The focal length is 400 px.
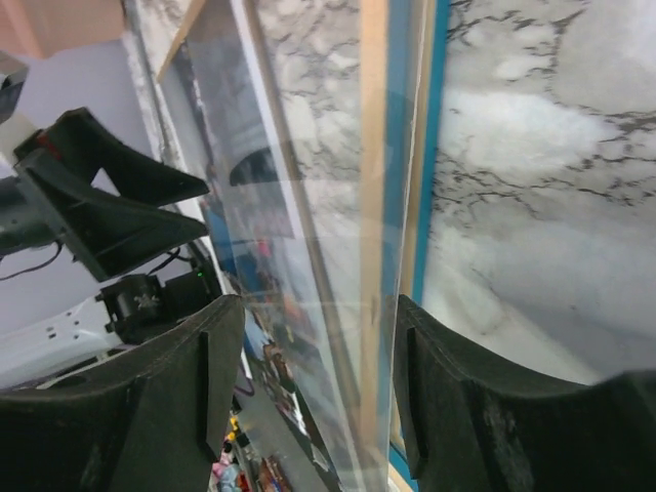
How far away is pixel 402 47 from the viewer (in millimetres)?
126

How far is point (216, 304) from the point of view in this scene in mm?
126

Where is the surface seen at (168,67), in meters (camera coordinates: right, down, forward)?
(-0.164, -0.183, 0.404)

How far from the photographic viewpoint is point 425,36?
0.426 ft

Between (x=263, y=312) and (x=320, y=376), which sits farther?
(x=263, y=312)

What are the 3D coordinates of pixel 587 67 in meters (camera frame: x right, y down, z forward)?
(0.063, -0.044, 0.097)

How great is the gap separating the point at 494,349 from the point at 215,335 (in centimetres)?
10.8

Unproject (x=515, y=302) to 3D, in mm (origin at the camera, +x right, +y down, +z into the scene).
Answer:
(65, 19, 141)

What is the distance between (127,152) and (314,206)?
0.673ft

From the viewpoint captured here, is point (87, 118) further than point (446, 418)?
Yes

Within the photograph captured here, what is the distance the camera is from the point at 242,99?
10.71 inches

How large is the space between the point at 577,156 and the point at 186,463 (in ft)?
0.402

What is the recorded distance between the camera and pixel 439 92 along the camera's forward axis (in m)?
0.136

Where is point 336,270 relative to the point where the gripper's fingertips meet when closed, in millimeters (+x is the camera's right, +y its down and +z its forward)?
(10, -6, 100)

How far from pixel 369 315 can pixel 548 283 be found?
0.275 feet

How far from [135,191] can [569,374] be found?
0.362 meters

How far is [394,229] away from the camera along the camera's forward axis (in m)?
0.161

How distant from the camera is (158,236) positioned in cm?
30.7

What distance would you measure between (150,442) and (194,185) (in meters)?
0.334

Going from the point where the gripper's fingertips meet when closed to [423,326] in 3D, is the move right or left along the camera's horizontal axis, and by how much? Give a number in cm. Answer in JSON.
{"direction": "right", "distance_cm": 3.0}

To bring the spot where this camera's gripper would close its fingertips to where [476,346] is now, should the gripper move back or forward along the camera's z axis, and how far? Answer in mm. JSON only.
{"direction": "back", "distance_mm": 57}

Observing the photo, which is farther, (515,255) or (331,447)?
(331,447)

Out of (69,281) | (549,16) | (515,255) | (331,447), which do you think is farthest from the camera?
(69,281)

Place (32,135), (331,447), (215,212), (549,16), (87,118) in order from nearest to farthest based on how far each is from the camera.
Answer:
(549,16) < (32,135) < (87,118) < (331,447) < (215,212)

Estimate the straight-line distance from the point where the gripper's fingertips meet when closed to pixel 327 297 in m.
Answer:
0.116

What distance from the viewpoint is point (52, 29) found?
0.466m

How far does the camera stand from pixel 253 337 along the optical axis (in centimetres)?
47.8
